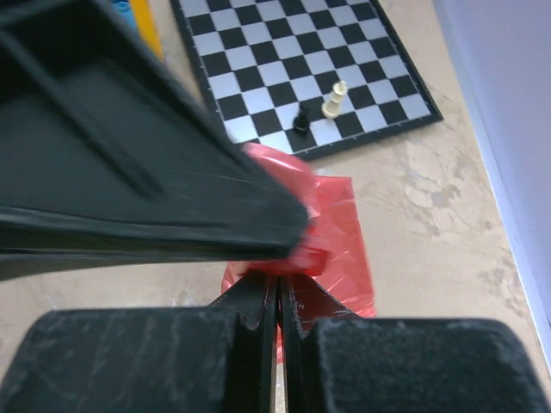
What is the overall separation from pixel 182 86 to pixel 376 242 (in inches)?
15.50

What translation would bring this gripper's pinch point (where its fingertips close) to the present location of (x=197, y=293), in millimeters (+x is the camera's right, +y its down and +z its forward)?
(-98, 79, 249)

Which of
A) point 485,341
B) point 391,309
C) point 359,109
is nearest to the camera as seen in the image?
point 485,341

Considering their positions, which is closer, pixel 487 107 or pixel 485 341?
pixel 485 341

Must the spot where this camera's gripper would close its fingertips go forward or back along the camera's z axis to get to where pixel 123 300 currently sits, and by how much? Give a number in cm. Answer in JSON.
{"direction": "forward", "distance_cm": 23.8}

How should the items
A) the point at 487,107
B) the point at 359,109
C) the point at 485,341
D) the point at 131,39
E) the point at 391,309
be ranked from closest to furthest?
1. the point at 485,341
2. the point at 131,39
3. the point at 391,309
4. the point at 359,109
5. the point at 487,107

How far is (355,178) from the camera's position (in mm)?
464

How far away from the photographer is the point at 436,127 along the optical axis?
0.502 metres

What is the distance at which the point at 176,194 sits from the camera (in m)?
0.077

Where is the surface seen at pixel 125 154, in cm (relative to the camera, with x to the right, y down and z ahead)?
(-3.6, -1.3, 7.8)

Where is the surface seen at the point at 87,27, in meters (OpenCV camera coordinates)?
(-0.049, -0.046, 0.084)

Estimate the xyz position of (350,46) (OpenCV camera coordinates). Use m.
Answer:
(0.102, -0.247, 0.502)

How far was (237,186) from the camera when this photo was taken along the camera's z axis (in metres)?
0.080

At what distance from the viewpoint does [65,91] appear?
0.272ft

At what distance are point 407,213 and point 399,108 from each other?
0.496ft

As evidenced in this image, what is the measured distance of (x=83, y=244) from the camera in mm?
74

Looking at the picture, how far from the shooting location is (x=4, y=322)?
1.206 ft

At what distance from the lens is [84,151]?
0.253 feet

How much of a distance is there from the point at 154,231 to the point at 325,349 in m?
0.051

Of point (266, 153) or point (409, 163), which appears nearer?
point (266, 153)

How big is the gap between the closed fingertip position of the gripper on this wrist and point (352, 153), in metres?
0.354

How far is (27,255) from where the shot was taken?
0.078 meters

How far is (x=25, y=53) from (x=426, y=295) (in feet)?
1.479

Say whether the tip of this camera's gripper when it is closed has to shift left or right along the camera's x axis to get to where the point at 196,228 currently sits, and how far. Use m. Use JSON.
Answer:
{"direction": "left", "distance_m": 0.017}

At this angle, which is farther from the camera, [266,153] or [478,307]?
[478,307]

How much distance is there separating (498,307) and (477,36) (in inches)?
16.47

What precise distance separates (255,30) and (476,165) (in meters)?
0.379
